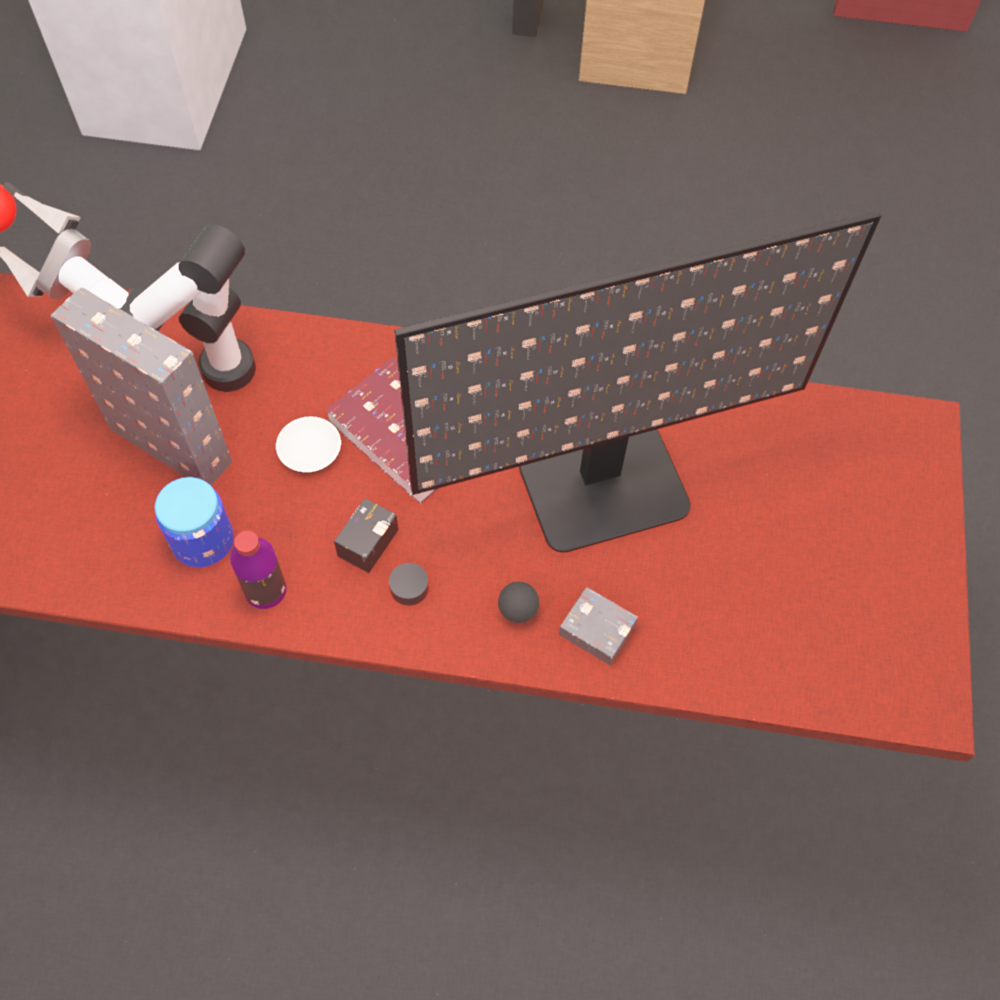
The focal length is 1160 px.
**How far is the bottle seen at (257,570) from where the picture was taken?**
150 cm.

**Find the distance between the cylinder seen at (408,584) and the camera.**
159 cm.

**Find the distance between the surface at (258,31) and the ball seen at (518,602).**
235 cm.

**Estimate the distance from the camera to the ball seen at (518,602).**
155 cm.

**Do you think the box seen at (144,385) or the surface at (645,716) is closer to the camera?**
The box seen at (144,385).

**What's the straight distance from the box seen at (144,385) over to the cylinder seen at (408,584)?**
43 cm.

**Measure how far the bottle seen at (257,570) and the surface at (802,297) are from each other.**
77 cm.

